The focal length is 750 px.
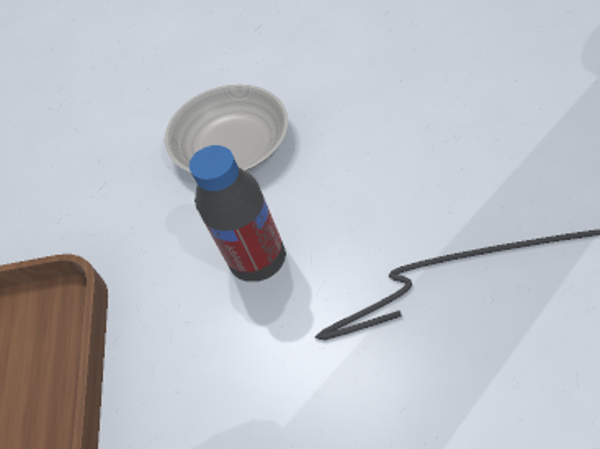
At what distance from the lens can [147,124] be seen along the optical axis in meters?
0.74

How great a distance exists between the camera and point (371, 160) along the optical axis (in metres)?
0.66

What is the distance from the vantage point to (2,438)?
0.58 meters

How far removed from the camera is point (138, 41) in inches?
32.08

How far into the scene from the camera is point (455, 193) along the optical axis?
622 millimetres

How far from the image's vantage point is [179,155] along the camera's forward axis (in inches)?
27.02

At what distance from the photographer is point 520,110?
2.169 ft
